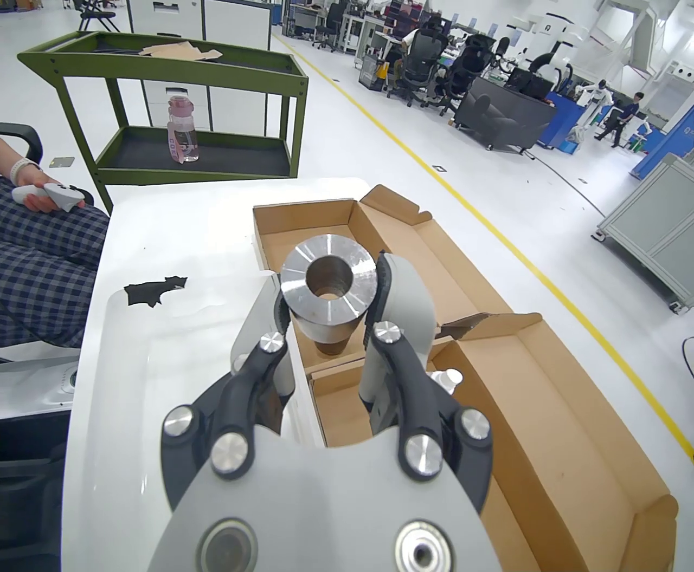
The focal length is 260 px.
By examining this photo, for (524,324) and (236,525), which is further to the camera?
(524,324)

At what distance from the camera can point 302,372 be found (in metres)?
0.270

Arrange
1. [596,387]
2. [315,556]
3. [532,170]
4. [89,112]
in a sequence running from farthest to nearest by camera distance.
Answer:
[532,170] > [89,112] > [596,387] > [315,556]

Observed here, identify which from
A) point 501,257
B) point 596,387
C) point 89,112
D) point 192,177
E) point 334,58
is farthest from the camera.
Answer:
point 334,58

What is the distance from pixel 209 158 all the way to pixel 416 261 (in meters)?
0.943

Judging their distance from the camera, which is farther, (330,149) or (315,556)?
(330,149)

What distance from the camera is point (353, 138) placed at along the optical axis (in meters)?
2.451

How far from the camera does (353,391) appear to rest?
0.357 metres

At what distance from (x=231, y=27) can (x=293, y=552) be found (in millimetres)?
1990

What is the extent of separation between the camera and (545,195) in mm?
2518

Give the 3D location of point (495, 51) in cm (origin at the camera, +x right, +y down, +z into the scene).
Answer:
(210.0, -293.1, 311.9)

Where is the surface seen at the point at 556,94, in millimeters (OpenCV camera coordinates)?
(2917, -2381, 3105)

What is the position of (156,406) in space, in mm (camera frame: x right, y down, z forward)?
(-219, 162, 309)

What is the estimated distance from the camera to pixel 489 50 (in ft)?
10.110

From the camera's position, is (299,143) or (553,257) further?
(553,257)

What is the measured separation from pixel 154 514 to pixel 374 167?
227.3 cm

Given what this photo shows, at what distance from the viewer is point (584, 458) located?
0.322 m

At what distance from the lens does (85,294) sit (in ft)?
1.567

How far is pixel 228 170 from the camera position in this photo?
0.987 meters

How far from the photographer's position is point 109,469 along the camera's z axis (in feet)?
0.825

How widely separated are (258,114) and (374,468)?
2.302m

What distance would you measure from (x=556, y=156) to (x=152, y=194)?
505.9 centimetres

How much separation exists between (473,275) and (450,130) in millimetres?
3476
